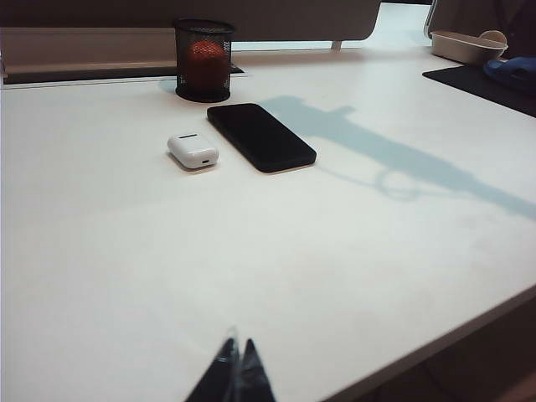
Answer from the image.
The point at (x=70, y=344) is 0 inches above the table.
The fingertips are 5 inches off the table.
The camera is 9 inches above the table.
